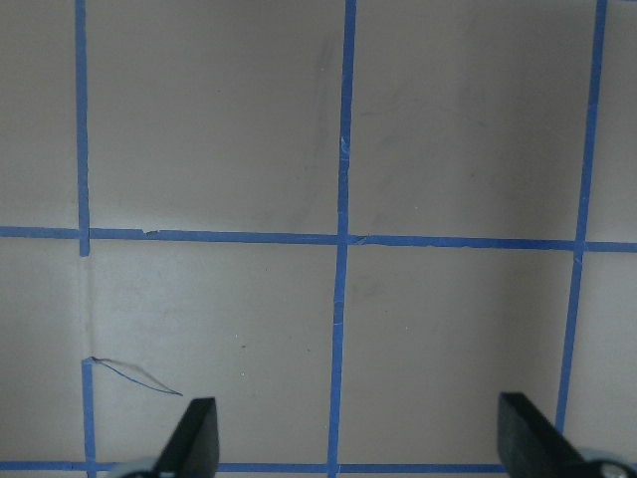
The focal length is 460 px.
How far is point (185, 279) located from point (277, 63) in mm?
220

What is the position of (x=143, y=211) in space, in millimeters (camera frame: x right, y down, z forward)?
(-166, -26, 436)

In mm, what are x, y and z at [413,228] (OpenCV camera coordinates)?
(90, -10, 449)

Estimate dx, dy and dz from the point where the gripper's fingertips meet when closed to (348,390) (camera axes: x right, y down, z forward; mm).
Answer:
(17, 96, 308)

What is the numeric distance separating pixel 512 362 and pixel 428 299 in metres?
0.111

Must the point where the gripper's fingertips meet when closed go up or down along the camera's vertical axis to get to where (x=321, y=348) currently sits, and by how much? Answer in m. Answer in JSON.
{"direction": "down", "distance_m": 0.051}

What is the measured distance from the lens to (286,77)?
1.396ft

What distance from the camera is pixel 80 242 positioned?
1.433 feet

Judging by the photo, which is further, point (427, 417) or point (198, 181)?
point (427, 417)

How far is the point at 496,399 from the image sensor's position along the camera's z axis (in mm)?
476

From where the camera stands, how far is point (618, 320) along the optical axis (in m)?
0.471

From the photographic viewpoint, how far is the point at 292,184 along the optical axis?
1.439ft

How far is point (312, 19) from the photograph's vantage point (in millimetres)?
420

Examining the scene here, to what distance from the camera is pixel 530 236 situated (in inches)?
17.93

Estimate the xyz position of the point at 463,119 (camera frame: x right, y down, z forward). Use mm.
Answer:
(135, -113, 437)

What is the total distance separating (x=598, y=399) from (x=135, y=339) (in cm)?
47.7

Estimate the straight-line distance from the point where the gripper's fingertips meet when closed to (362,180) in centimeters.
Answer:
30.4

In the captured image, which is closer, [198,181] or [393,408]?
[198,181]

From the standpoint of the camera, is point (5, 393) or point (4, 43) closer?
point (4, 43)

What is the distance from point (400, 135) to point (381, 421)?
28.7cm

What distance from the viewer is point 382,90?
0.431m

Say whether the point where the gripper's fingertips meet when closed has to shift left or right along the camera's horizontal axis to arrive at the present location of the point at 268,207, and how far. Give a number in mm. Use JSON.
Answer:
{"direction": "left", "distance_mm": 62}

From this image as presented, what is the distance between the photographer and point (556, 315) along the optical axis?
0.467 meters

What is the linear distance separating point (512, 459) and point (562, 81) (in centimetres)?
40.9

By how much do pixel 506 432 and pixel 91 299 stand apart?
412 millimetres
